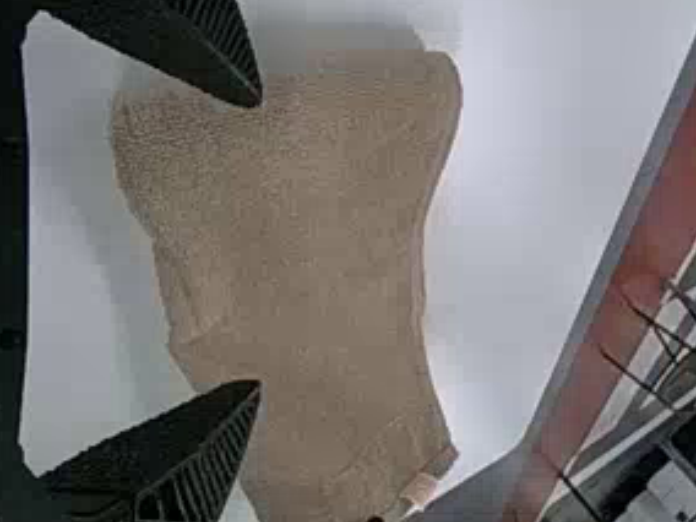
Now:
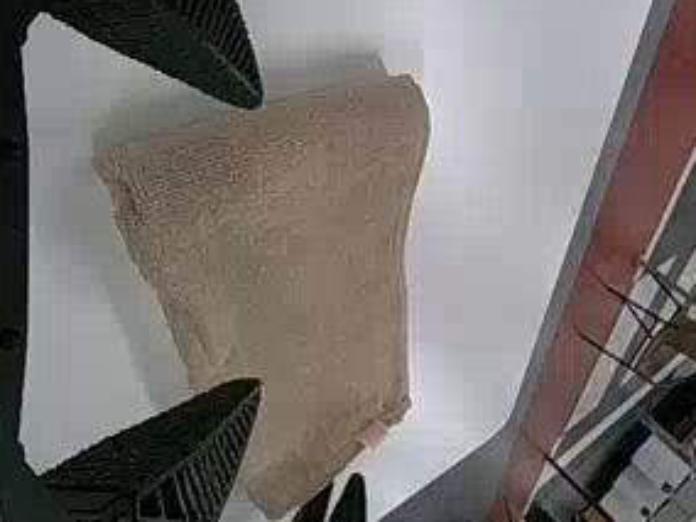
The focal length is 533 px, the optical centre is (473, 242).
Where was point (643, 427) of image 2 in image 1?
[661, 453]
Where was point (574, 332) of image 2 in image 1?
[597, 350]
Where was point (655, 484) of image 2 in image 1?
[670, 512]
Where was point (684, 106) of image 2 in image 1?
out of view
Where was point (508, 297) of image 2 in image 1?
[529, 321]
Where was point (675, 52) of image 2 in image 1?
out of view
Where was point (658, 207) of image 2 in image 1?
[691, 230]
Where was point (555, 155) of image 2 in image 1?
[585, 185]
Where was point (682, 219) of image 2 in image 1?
out of view
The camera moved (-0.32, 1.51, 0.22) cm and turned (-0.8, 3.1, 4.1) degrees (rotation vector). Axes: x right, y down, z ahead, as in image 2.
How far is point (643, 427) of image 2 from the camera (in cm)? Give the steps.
In image 1: (661, 453)
Lens distortion: small
With the camera's turn undone = (661, 453) rotated by (0.8, -3.1, -4.1) degrees = (642, 428)
Disparity in x = 642 − 643 = -1 px, too small to triangulate
Depth by eye ≈ 831.8 cm
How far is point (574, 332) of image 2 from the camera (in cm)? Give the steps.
In image 1: (597, 350)
Lens distortion: small
With the camera's turn undone = (597, 350) rotated by (0.8, -3.1, -4.1) degrees = (574, 333)
Disparity in y = 333 − 332 = 1 px, too small to triangulate
Depth by eye ≈ 365.0 cm
